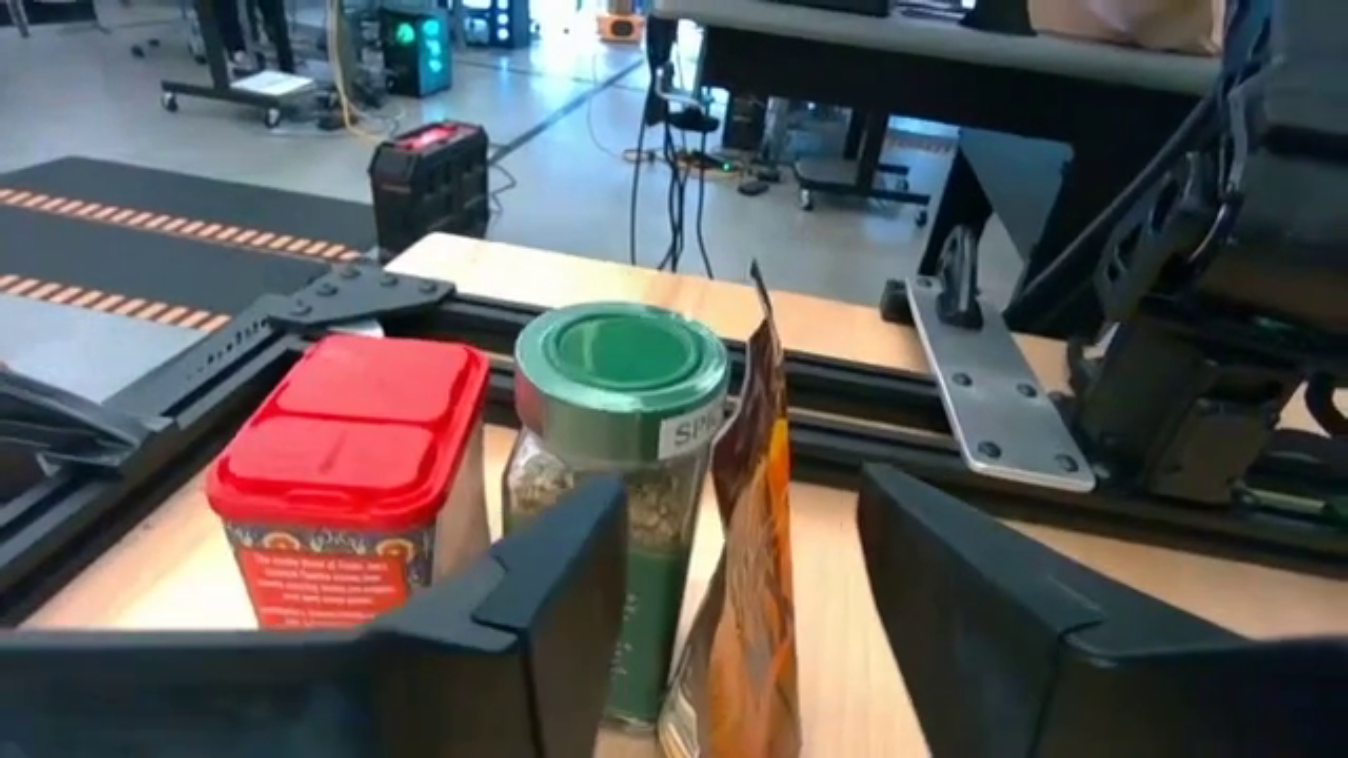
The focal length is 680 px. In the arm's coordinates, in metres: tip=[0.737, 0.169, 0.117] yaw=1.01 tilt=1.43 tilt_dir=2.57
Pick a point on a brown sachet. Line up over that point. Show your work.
Brown sachet: at (746, 716)
Where the gripper would land: (723, 621)
Error right in the image ≈ 0.007 m
Error up in the image ≈ -0.003 m
Image right, in the arm's axes = (cos(yaw), sin(yaw)) = (cos(1.01), sin(1.01)) = (0.532, 0.847)
Image up, in the arm's axes = (-sin(yaw), cos(yaw)) = (-0.847, 0.532)
Move = error right × image right + error up × image up = 0.007 × (0.532, 0.847) + (-0.003) × (-0.847, 0.532) = (0.006, 0.004) m
Target = tip + move = (0.737, 0.169) + (0.006, 0.004) = (0.743, 0.173) m
Length of the move = √(0.006² + 0.004²) = 0.007 m
Already lined up (within 0.02 m)? 0.007 < 0.02, so yes
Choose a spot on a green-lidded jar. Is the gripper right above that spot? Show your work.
Green-lidded jar: at (620, 365)
Where the gripper would land: (723, 621)
Error right in the image ≈ -0.023 m
Error up in the image ≈ 0.038 m
Image right, in the arm's axes = (cos(yaw), sin(yaw)) = (cos(1.01), sin(1.01)) = (0.532, 0.847)
Image up, in the arm's axes = (-sin(yaw), cos(yaw)) = (-0.847, 0.532)
Move = error right × image right + error up × image up = -0.023 × (0.532, 0.847) + 0.038 × (-0.847, 0.532) = (-0.044, 0.001) m
Target = tip + move = (0.737, 0.169) + (-0.044, 0.001) = (0.693, 0.170) m
Length of the move = √((-0.044)² + 0.001²) = 0.044 m
Lined up (within 0.02 m)? 0.044 ≥ 0.02, so no
